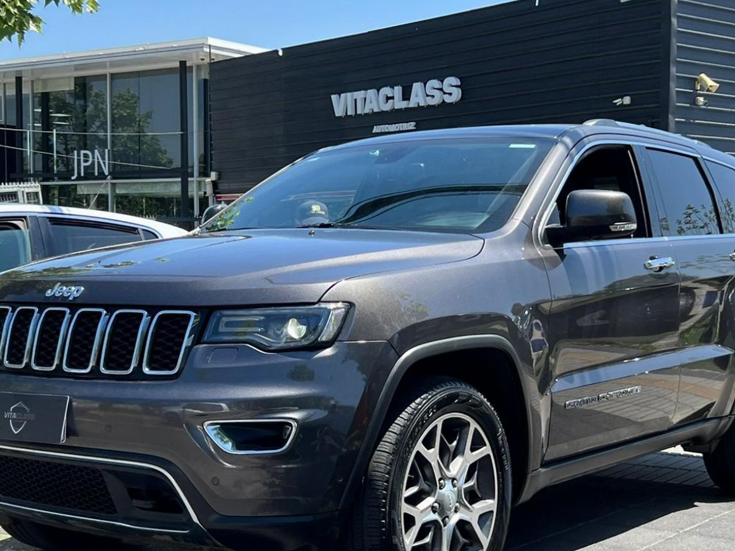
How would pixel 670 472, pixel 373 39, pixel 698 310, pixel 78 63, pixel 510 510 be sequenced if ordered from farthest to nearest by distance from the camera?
pixel 78 63, pixel 373 39, pixel 670 472, pixel 698 310, pixel 510 510

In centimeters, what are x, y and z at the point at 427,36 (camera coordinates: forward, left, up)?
(2116, -111, 440)

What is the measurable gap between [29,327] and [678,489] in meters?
4.03

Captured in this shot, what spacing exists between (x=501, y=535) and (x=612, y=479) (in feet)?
9.27

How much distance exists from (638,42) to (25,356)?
15274 millimetres

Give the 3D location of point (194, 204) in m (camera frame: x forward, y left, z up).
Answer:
(30.21, 4.57, 1.86)

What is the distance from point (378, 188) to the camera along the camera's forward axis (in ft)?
16.5

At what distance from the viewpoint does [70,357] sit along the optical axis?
3.83 m

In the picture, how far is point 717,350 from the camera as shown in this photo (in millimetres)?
5616

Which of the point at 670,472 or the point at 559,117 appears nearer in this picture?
the point at 670,472

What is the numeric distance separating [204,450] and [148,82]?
28767 mm

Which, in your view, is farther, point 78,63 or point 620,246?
point 78,63

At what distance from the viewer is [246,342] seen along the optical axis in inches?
142

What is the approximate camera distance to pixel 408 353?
3.78 meters

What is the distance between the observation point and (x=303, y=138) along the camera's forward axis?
2412 cm

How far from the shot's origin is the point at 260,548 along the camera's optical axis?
3.57 metres

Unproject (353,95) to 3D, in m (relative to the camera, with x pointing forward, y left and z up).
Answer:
(22.68, 0.28, 3.55)

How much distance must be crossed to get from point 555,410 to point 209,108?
2565 centimetres

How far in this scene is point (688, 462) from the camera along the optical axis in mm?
7317

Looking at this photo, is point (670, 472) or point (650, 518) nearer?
point (650, 518)

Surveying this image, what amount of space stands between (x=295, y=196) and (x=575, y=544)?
6.72 feet

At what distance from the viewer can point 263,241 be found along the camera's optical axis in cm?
437

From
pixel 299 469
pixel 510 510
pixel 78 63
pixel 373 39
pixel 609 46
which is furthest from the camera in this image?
pixel 78 63
